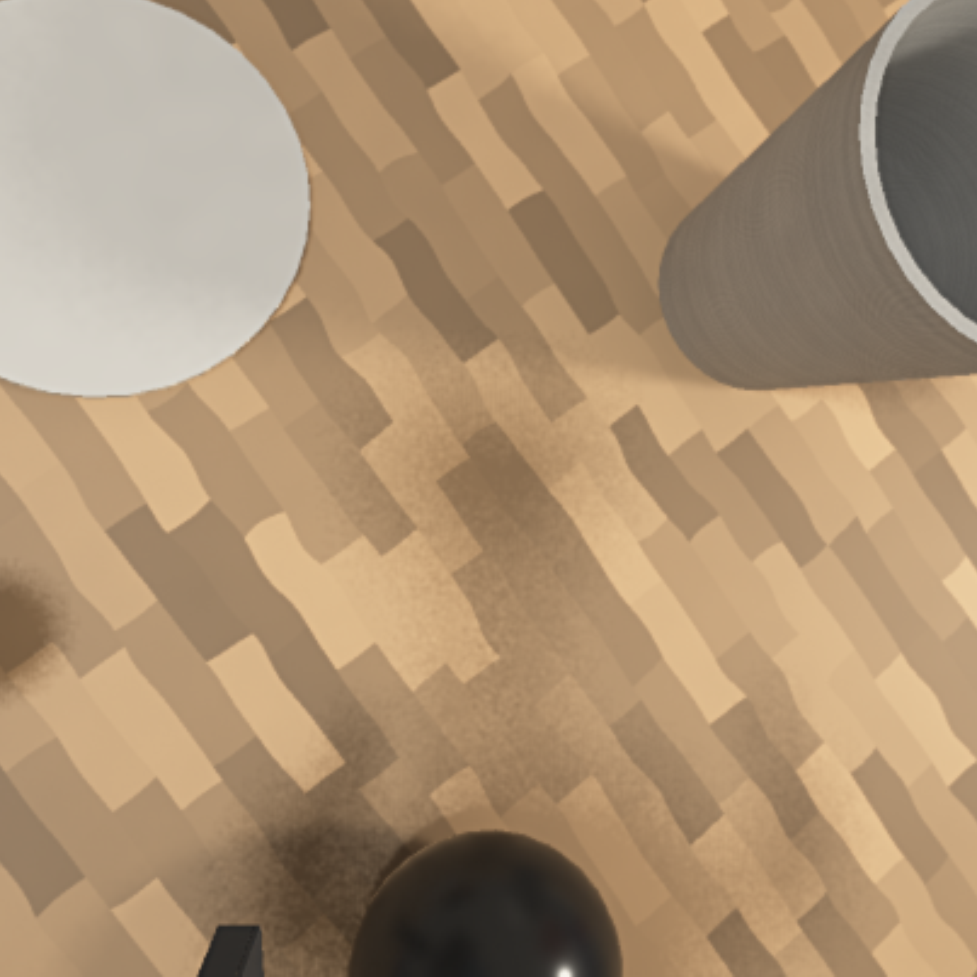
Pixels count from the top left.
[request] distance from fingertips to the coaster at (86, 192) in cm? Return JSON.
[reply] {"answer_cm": 21}
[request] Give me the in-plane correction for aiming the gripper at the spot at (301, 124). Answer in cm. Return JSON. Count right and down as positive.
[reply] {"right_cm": -7, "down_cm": -9}
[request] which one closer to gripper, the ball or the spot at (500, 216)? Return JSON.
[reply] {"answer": "ball"}
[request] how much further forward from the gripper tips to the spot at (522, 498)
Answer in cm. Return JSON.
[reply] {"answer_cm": 17}
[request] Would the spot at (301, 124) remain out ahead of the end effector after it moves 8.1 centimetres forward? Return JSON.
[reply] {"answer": true}
